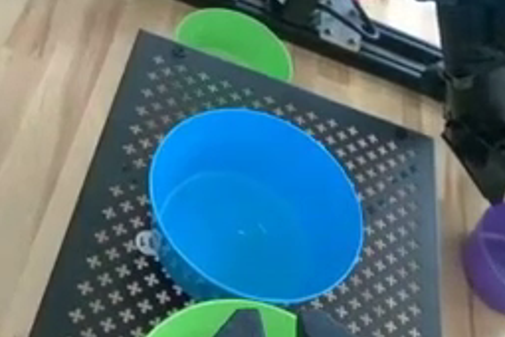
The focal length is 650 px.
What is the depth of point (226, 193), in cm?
37.3
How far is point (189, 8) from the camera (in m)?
0.702
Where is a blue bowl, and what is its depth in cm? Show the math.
Position in the image: (250, 189)
Opposite edges: (153, 207), (359, 207)
Size in the image = 359 - 153 = 206 px
Real size ~ 11.2 cm
Depth = focal length * real size / size in the image = 650 * 11.2 / 206 = 35.3 cm
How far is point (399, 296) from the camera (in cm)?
39.4
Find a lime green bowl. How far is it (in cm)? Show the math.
Position in the image: (224, 32)
Opposite edges: (184, 19), (291, 57)
Size in the image = sqrt((291 - 184)**2 + (57 - 19)**2) = 114 px
Real size ~ 11.2 cm
Depth = focal length * real size / size in the image = 650 * 11.2 / 114 = 63.9 cm
